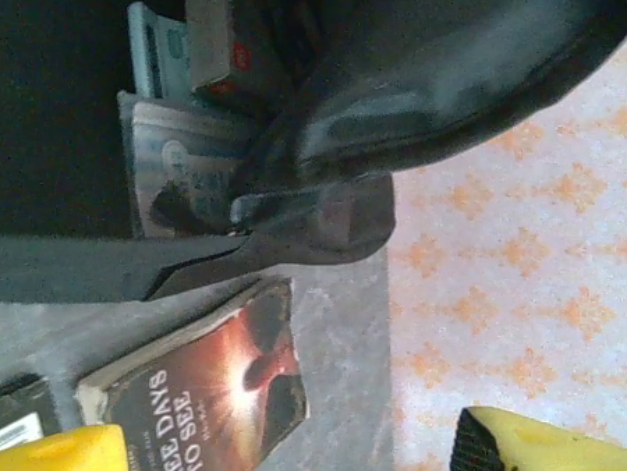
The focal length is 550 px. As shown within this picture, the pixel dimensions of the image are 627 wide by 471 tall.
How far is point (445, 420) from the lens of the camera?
2.335ft

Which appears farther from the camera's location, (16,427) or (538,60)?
(16,427)

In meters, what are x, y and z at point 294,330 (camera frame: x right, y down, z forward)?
(-0.018, 0.091, 0.522)

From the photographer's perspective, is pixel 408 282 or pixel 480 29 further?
pixel 408 282

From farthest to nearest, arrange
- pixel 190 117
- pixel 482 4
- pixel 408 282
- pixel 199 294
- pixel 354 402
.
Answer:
pixel 408 282 → pixel 354 402 → pixel 199 294 → pixel 190 117 → pixel 482 4

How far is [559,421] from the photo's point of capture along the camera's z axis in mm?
634

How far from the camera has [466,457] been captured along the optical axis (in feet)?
0.291

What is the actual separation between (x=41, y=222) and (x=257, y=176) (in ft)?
0.446

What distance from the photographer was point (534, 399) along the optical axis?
64.8 centimetres

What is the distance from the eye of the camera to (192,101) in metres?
0.273

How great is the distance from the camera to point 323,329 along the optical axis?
0.568 metres

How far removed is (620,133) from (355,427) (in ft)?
1.433

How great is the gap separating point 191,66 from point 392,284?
1.738 ft

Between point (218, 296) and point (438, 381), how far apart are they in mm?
391

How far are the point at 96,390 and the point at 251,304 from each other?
5.92 inches

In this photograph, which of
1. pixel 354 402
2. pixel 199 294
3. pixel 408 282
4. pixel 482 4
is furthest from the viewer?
pixel 408 282

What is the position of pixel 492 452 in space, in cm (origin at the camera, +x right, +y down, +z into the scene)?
(2.5, 3.0, 7.8)

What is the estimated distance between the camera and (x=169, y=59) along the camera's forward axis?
26.7 centimetres

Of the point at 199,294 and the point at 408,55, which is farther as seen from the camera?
the point at 199,294

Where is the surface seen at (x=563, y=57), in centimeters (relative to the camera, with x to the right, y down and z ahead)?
(7.6, -5.4, 17.0)

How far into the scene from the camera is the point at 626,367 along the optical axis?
1.976ft

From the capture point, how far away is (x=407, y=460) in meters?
0.724

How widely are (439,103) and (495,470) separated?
0.431 ft
